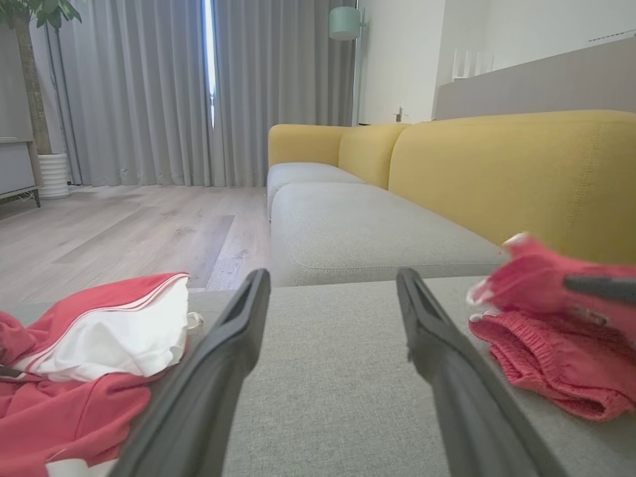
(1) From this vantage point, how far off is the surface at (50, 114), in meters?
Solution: 3.115 meters
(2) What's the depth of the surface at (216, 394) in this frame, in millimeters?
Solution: 65 millimeters
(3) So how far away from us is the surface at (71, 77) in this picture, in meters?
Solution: 3.161 meters
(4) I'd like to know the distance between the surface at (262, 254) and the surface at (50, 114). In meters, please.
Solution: 2.966 meters
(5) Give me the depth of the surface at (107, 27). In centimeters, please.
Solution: 311.2 centimeters
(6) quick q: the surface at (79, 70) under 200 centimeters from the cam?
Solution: Nope
